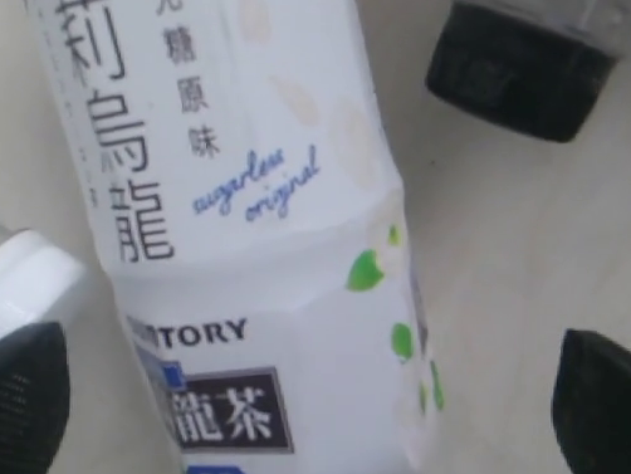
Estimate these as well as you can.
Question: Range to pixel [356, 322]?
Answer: 10.7 centimetres

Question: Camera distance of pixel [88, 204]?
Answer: 11.2 centimetres

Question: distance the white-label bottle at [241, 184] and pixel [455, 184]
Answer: 7.8 centimetres

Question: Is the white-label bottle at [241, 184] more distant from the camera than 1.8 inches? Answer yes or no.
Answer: Yes

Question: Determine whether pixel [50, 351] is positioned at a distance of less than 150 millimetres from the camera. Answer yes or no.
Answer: Yes

